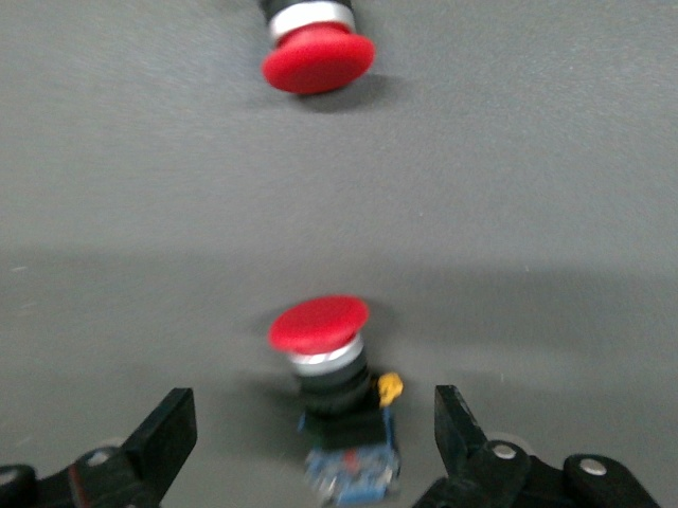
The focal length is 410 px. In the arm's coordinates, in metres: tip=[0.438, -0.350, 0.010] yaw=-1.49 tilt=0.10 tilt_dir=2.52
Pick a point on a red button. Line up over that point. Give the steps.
Red button: pixel (328, 397)
Where the gripper would land: (316, 413)
Error right in the image ~ 0.006 m
Error up in the image ~ 0.012 m
Image right, in the arm's axes = (cos(yaw), sin(yaw)) = (cos(-1.49), sin(-1.49)) = (0.081, -0.997)
Image up, in the arm's axes = (-sin(yaw), cos(yaw)) = (0.997, 0.081)
Move = error right * image right + error up * image up = 0.006 * (0.081, -0.997) + 0.012 * (0.997, 0.081) = (0.012, -0.005) m
Goal = tip + move = (0.438, -0.350) + (0.012, -0.005) = (0.450, -0.355) m
Distance to move = sqrt(0.012**2 + (-0.005)**2) = 0.013 m
Already lined up (within 0.02 m)? 0.013 < 0.02, so yes
